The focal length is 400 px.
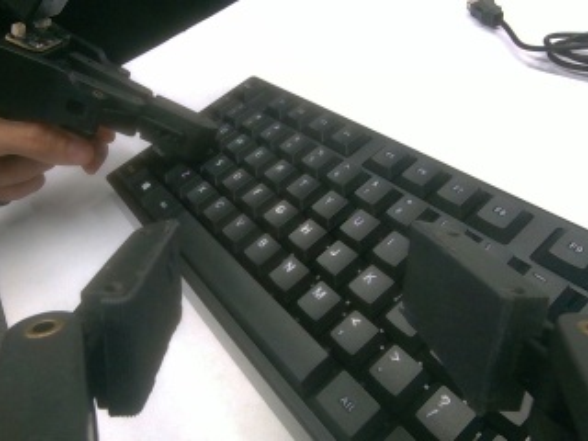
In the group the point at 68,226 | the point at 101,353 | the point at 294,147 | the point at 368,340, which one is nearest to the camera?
the point at 101,353

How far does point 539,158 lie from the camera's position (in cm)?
21.6

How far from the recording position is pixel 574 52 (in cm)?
25.5

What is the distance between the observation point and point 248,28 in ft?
1.258

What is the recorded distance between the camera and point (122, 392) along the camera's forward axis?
0.067 m

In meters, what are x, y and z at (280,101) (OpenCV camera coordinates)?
(-0.009, -0.075, 0.253)

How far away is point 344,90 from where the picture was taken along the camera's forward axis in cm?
28.7

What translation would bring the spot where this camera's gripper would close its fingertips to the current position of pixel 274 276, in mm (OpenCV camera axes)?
(-7, 17, 59)

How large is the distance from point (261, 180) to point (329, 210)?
0.048m

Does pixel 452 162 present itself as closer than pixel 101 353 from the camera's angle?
No

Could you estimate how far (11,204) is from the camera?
27.3 centimetres

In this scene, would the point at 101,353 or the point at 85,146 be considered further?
the point at 85,146

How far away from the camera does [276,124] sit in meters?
0.238

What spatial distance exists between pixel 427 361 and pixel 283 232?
0.081 meters

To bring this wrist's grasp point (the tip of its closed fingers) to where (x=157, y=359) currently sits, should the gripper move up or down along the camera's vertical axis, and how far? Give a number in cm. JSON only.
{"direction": "down", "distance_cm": 2.1}

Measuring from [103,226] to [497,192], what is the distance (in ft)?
0.707

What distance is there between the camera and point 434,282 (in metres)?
0.093

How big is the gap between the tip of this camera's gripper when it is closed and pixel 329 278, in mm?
60

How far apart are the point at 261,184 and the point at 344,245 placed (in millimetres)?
59

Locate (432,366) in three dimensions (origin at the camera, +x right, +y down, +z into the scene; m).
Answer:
(0.047, 0.050, 0.140)

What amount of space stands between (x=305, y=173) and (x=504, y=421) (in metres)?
0.136

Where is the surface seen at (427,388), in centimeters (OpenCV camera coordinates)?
(4.3, 5.5, 13.5)

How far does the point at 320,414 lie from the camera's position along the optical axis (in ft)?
0.447

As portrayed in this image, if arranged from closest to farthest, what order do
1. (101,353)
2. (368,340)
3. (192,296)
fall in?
(101,353)
(368,340)
(192,296)

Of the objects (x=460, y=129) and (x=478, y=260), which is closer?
(x=478, y=260)

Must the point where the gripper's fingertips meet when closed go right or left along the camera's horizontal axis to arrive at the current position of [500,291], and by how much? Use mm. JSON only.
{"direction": "right", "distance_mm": 38}

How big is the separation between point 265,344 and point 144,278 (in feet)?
0.307
